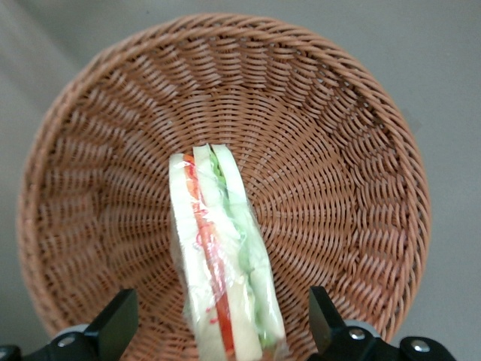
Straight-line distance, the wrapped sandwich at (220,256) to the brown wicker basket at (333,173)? approx. 133mm
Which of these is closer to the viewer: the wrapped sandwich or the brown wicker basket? the wrapped sandwich
